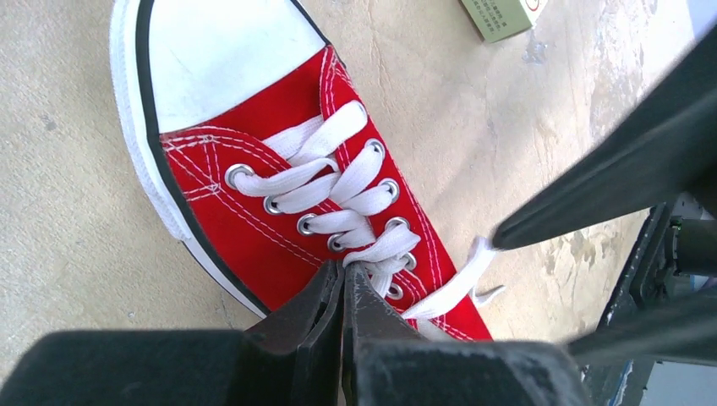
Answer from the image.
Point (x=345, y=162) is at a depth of 13.4 cm.
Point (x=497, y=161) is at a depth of 25.6 cm.
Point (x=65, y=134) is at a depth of 12.5 cm.
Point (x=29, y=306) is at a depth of 12.0 cm.
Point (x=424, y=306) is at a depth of 14.6 cm.
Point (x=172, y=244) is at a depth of 14.3 cm.
